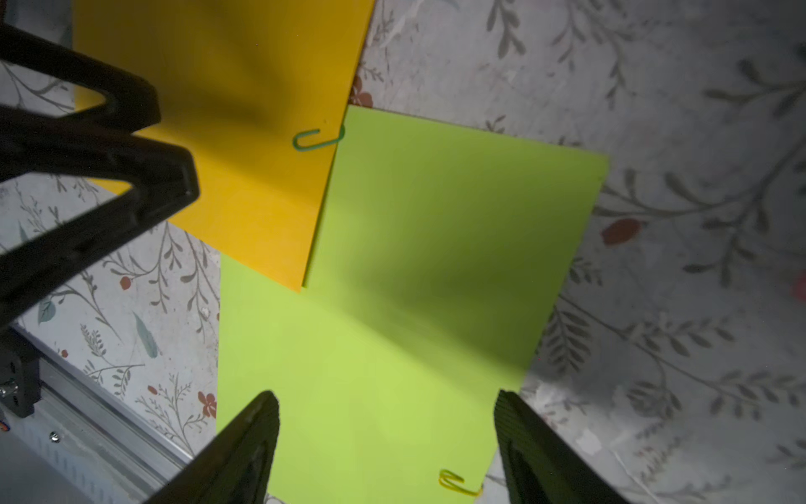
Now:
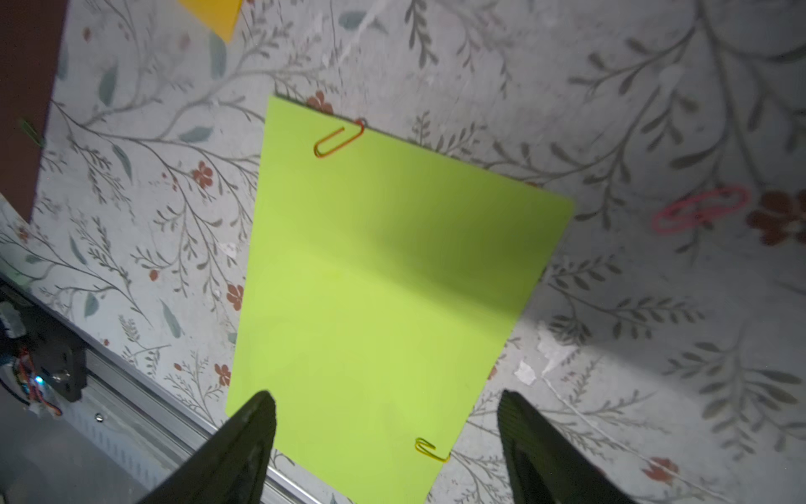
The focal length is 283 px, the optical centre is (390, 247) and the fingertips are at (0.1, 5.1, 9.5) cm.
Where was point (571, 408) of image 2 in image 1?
[642, 487]
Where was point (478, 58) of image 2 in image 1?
[582, 52]
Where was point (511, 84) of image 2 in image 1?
[622, 90]
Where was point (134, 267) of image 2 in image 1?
[101, 271]
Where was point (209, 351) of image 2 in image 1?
[192, 376]
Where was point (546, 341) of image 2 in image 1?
[622, 409]
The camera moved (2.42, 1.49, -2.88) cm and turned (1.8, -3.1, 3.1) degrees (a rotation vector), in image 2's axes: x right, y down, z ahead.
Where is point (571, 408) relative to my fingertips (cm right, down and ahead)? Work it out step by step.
Match in image 1: (642, 487)
Lens distortion: small
Corrected for the turn = (642, 487) rotated by (-1.8, 3.1, -3.1) degrees = (693, 501)
Shift in x = 693 - 571 = 122 px
Pixels from centre = 693 - 390 = 303 px
Depth = (focal length * move right - pixels from centre * move ahead) / shift = (283 * 2.42 - 303 * (-2.88)) / 122 = (684.86 - (-872.64)) / 122 = 1557.5 / 122 = 12.8 cm
Right of the camera ≈ 8.2 cm
Down from the camera ≈ 6.8 cm
Offset = (right, down, depth) - fingertips = (8.2, 6.8, 12.8) - (0.1, 5.1, 9.5) = (8.1, 1.7, 3.3) cm
Is that point where the fingertips would close? no
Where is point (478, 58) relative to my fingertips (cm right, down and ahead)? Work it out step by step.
Match in image 1: (582, 52)
Lens distortion: small
Corrected for the turn = (582, 52) rotated by (-1.8, 3.1, -3.1) degrees = (590, 47)
Shift in x = 590 - 478 = 112 px
Pixels from centre = 590 - 390 = 200 px
Depth = (focal length * move right - pixels from centre * move ahead) / shift = (283 * 2.42 - 200 * (-2.88)) / 112 = (684.86 - (-576)) / 112 = 1260.86 / 112 = 11.3 cm
Right of the camera ≈ 3.5 cm
Down from the camera ≈ -7.1 cm
Offset = (right, down, depth) - fingertips = (3.5, -7.1, 11.3) - (0.1, 5.1, 9.5) = (3.4, -12.2, 1.8) cm
Is that point where the fingertips would close? no
